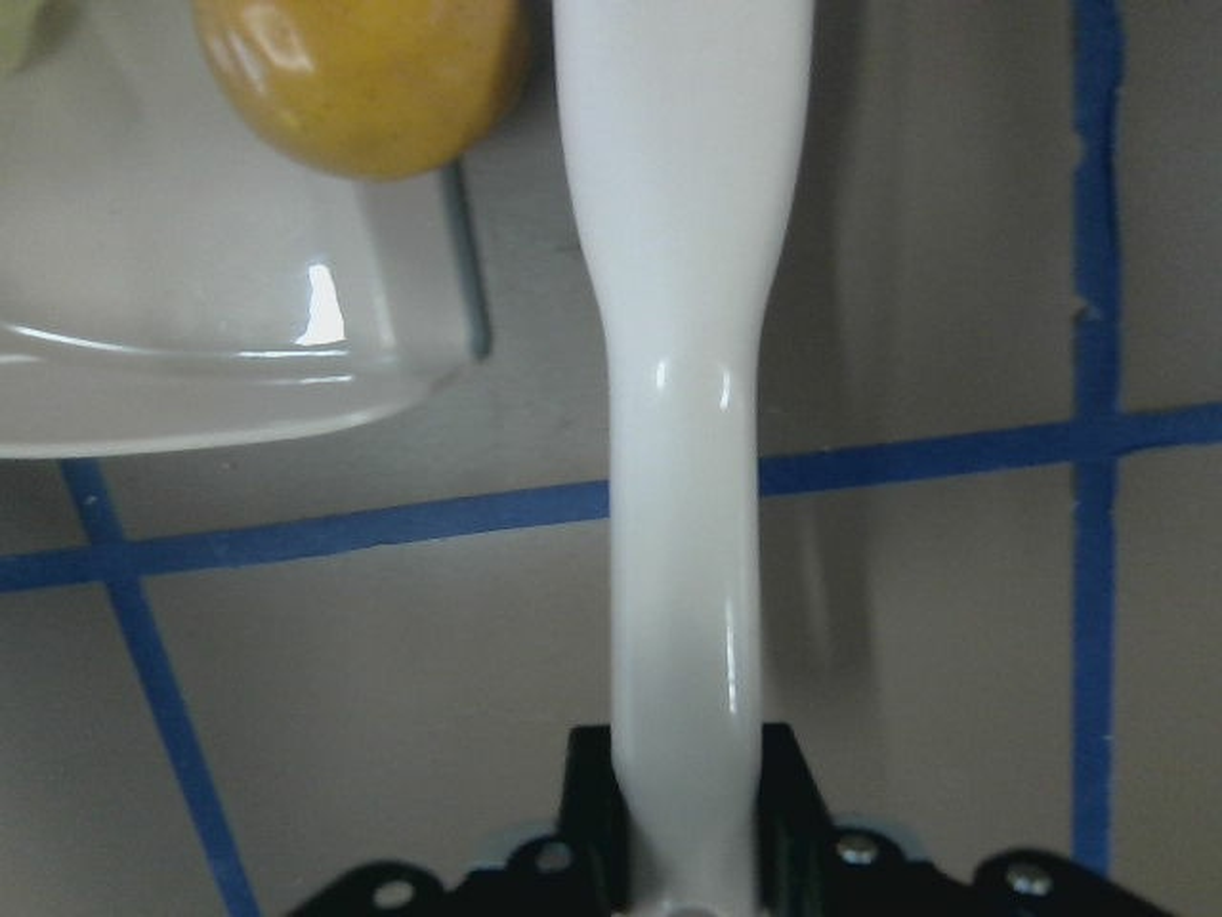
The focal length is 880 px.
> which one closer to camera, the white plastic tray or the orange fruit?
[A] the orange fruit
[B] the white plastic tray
A
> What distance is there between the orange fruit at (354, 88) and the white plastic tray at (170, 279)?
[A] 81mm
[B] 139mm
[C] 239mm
A
